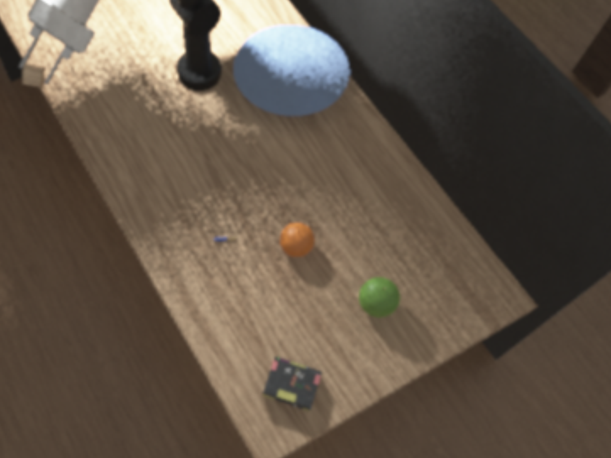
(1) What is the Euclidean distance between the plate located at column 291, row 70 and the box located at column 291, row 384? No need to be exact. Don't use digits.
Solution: Seventy-three centimetres.
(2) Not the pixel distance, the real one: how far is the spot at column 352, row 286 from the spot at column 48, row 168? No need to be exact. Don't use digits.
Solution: One hundred thirty centimetres.
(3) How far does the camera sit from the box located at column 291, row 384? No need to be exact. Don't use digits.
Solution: One hundred twelve centimetres.
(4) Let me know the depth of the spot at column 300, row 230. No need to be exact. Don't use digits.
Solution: One hundred twenty-three centimetres.
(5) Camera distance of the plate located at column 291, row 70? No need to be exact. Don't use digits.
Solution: One hundred forty-nine centimetres.
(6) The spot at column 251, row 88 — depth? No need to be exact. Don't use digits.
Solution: One hundred forty-five centimetres.
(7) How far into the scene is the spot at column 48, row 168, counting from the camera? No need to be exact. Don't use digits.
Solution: Two hundred ten centimetres.
